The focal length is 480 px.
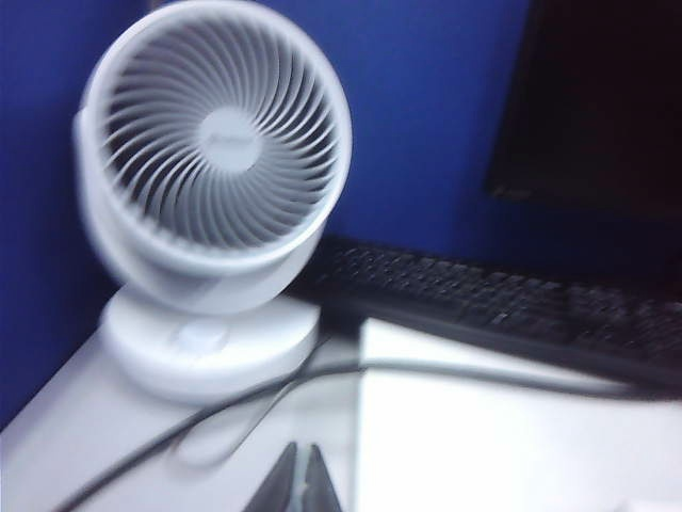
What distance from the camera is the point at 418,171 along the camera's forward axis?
1.888 feet

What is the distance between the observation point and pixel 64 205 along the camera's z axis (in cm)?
42.9

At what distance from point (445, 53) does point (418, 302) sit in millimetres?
263

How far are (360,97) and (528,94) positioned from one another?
19.7 centimetres

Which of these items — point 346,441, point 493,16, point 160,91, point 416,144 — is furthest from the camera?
point 416,144

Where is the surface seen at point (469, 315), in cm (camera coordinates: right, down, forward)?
(11.5, 5.6, 46.8)

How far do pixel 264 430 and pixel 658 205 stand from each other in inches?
16.06

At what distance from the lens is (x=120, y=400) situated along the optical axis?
42.8cm

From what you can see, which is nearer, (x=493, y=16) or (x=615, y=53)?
(x=615, y=53)

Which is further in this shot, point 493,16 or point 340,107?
point 493,16

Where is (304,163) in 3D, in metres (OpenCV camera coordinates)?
(-0.037, -0.075, 0.388)

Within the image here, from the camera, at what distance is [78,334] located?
0.47m

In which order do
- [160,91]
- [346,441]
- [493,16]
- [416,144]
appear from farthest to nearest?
1. [416,144]
2. [493,16]
3. [346,441]
4. [160,91]

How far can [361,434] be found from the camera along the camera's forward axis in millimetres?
353

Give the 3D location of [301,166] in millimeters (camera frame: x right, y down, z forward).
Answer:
(-40, -73, 390)

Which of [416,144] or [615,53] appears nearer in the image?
[615,53]

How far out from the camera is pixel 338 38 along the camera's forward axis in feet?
1.71

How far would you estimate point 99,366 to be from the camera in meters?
0.46

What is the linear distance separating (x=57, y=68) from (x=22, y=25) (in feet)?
0.15

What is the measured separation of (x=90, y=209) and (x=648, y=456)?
1.531 feet

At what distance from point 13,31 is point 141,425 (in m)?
0.31

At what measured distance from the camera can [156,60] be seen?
1.113ft

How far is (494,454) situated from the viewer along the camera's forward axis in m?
0.35
